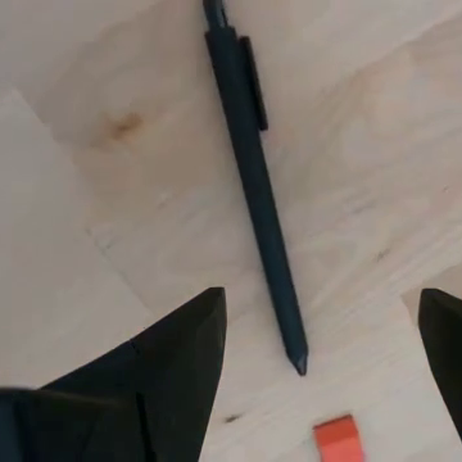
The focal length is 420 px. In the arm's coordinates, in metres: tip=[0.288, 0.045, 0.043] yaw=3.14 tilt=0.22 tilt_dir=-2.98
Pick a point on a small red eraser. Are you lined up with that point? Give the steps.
Small red eraser: pixel (336, 440)
Where the gripper would land: (280, 239)
Gap right in the image ~ 0.029 m
Gap up in the image ~ -0.107 m
Image right, in the arm's axes = (cos(yaw), sin(yaw)) = (cos(3.14), sin(3.14)) = (-1.000, 0.002)
Image up, in the arm's axes = (-sin(yaw), cos(yaw)) = (-0.002, -1.000)
Move = gap right * image right + gap up * image up = 0.029 * (-1.000, 0.002) + (-0.107) * (-0.002, -1.000) = (-0.029, 0.107) m
Target = tip + move = (0.288, 0.045) + (-0.029, 0.107) = (0.259, 0.152) m
Length of the move = sqrt((-0.029)**2 + 0.107**2) = 0.111 m
Lined up (within 0.02 m)? 0.111 >= 0.02, so no
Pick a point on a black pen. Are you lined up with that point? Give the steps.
Black pen: pixel (254, 168)
Where the gripper would land: (280, 239)
Gap right in the image ~ -0.010 m
Gap up in the image ~ 0.028 m
Image right, in the arm's axes = (cos(yaw), sin(yaw)) = (cos(3.14), sin(3.14)) = (-1.000, 0.002)
Image up, in the arm's axes = (-sin(yaw), cos(yaw)) = (-0.002, -1.000)
Move = gap right * image right + gap up * image up = -0.010 * (-1.000, 0.002) + 0.028 * (-0.002, -1.000) = (0.010, -0.028) m
Target = tip + move = (0.288, 0.045) + (0.010, -0.028) = (0.298, 0.017) m
Length of the move = sqrt(0.010**2 + (-0.028)**2) = 0.030 m
Lined up (within 0.02 m)? 0.030 >= 0.02, so no
